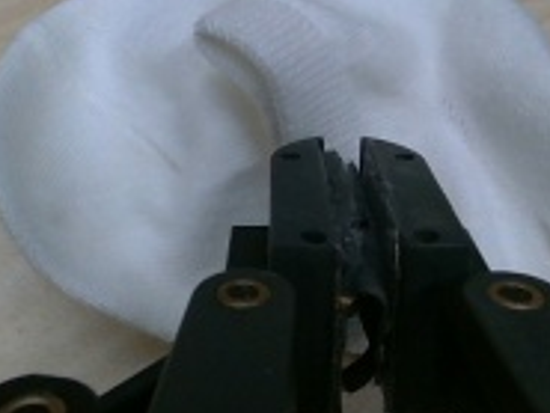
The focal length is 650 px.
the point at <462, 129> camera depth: 110 mm
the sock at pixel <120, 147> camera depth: 106 mm
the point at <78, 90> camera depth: 109 mm
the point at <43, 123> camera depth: 106 mm
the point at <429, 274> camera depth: 73 mm
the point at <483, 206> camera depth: 105 mm
